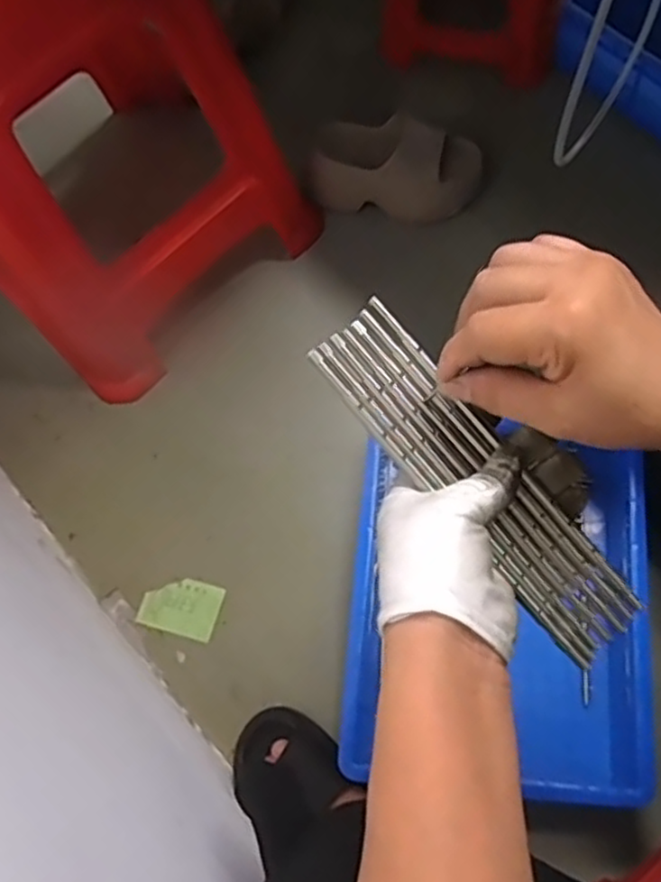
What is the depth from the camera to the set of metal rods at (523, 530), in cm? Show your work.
Opposite edges: (353, 318), (631, 624)
Physical size parallel to the image plane: about 21.8 cm
Apparent size = sqrt((631 - 353)^2 + (624 - 318)^2) = 413 px
Focal length: about 700 px
Distance = focal length * physical size / apparent size = 700 * 21.8 / 413 = 36.9 cm
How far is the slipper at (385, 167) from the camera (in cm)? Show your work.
Opposite edges: (310, 154), (482, 181)
Physical size parallel to the image plane: about 23.5 cm
Apparent size = sqrt((482 - 310)^2 + (181 - 154)^2) = 174 px
Distance = focal length * physical size / apparent size = 700 * 23.5 / 174 = 94.5 cm
